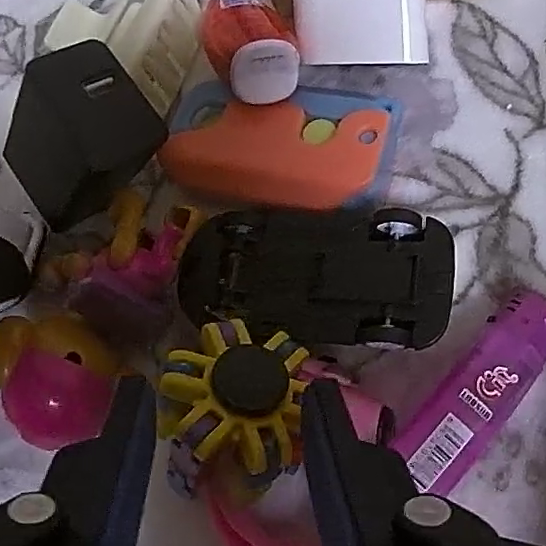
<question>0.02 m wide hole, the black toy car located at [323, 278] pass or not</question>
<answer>nope</answer>
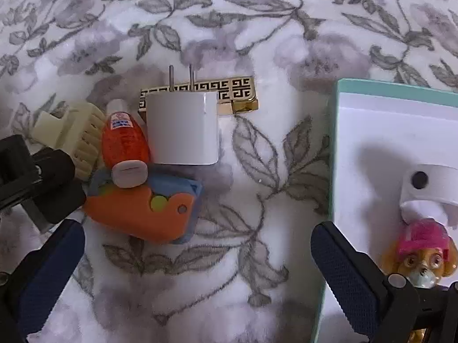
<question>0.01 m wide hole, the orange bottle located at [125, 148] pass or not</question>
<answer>nope</answer>
